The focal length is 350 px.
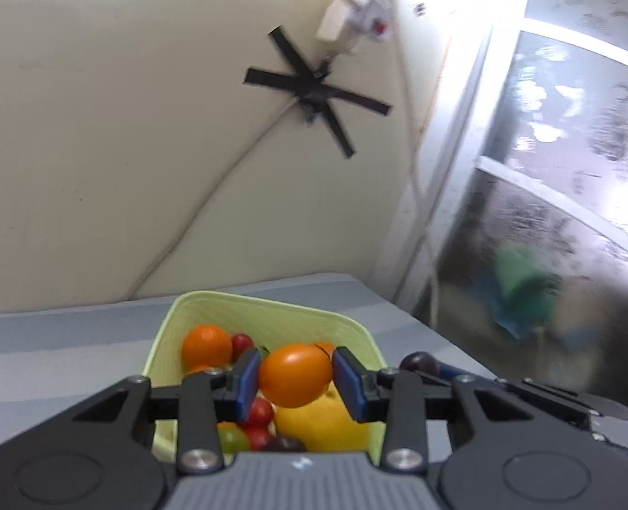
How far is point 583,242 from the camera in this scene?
403 millimetres

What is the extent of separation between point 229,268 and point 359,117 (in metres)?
0.262

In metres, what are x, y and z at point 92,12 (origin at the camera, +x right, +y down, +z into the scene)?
(-0.181, -0.208, 0.192)

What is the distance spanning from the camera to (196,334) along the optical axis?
25.5 cm

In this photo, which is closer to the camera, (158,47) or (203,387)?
(203,387)

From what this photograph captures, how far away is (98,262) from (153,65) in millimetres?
202

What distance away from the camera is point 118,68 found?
0.236m

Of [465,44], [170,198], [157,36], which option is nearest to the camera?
[157,36]

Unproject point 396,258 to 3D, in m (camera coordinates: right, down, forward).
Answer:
(0.144, 0.005, 0.600)

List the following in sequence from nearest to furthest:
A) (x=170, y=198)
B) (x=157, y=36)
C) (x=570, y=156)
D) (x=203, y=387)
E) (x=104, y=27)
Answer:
(x=203, y=387), (x=104, y=27), (x=157, y=36), (x=170, y=198), (x=570, y=156)

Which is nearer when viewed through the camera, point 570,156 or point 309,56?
point 309,56

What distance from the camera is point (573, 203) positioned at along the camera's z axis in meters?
0.409

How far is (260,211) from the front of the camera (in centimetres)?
41.4

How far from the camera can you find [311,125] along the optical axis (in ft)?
1.311

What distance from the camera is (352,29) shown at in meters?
0.315

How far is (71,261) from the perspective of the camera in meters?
0.286

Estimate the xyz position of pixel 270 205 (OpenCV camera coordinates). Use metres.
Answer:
(-0.053, -0.061, 0.420)

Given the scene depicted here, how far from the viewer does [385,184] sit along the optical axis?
21.41 inches

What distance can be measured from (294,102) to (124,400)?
14.16 inches

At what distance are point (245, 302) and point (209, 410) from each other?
0.754 feet

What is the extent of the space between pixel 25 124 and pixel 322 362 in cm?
29.9

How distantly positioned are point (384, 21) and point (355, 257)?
1.240 ft

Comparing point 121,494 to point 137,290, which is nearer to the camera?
point 121,494
